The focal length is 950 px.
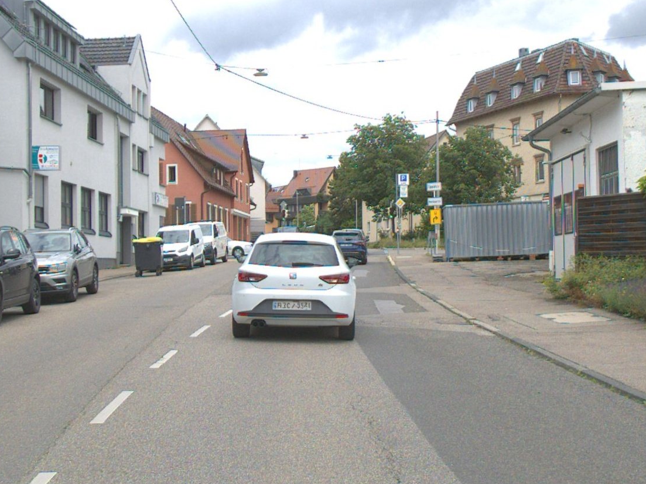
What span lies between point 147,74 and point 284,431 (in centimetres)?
4320

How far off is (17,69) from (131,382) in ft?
80.2

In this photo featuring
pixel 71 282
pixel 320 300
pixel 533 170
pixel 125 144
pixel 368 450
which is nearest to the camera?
pixel 368 450

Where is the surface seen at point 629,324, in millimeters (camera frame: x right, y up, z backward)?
(4565, -1170, -14193)

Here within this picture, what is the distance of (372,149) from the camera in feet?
260

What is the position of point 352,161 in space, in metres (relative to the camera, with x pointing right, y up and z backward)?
(2.49, 6.44, -79.50)

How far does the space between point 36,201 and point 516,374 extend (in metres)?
25.1

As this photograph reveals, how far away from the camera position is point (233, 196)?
73.4 metres

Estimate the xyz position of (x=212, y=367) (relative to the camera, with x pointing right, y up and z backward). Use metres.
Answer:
(-1.23, -1.33, -10.52)

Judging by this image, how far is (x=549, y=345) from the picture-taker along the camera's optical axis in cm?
1261

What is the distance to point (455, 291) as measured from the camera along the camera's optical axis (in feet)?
74.4

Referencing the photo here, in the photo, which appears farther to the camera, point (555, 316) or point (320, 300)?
point (555, 316)

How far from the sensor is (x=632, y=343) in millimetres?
12266

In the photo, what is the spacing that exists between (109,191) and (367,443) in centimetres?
3591

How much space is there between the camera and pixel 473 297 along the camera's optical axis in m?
20.9

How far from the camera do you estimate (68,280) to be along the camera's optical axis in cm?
2070

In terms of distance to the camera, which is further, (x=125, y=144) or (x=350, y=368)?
(x=125, y=144)

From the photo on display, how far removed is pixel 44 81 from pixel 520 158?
52964mm

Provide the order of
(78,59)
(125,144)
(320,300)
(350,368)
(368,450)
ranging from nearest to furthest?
(368,450), (350,368), (320,300), (78,59), (125,144)

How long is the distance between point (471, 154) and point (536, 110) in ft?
41.0

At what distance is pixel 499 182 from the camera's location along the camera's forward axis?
69.7 metres

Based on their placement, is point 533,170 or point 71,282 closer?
point 71,282

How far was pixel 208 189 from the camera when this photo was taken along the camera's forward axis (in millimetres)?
64953
